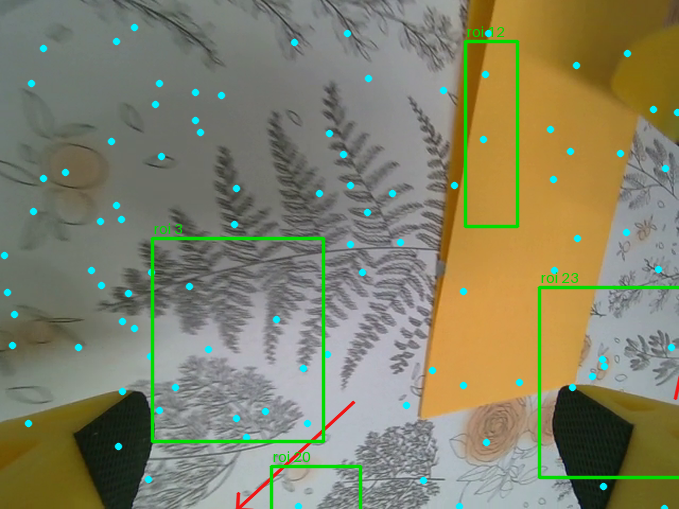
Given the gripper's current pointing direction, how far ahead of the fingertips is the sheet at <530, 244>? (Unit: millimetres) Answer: 87 mm
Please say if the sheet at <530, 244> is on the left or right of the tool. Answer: right
